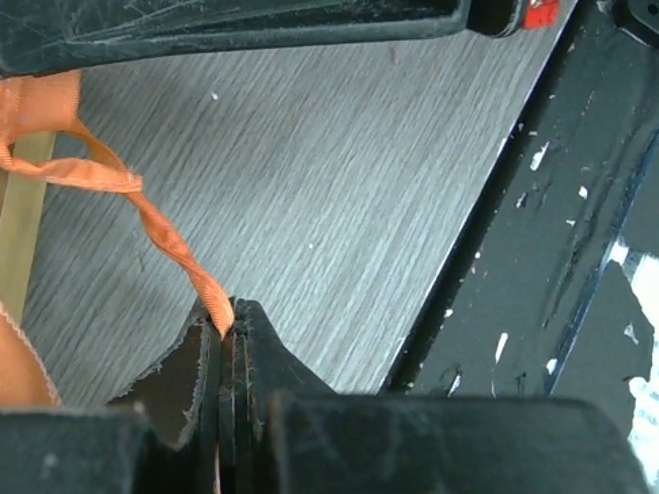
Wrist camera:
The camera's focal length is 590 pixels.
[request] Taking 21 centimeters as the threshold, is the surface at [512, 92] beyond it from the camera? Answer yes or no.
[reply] yes
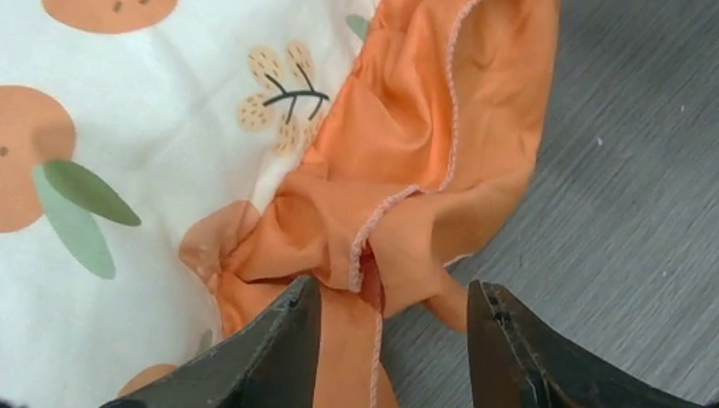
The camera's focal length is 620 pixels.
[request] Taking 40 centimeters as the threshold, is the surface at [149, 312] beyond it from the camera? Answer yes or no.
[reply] no
